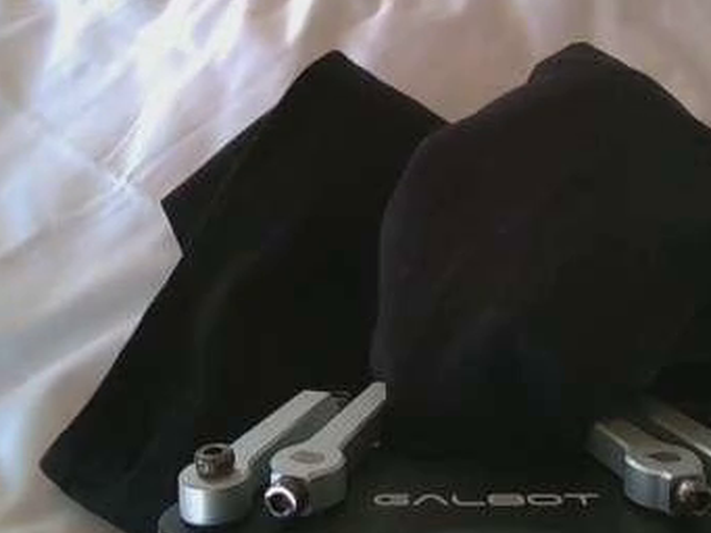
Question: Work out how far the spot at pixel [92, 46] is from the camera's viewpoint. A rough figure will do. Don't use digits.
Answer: Forty-seven centimetres

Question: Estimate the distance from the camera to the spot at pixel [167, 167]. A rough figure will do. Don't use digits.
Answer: Thirty-eight centimetres

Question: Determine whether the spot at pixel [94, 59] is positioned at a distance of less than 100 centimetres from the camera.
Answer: Yep

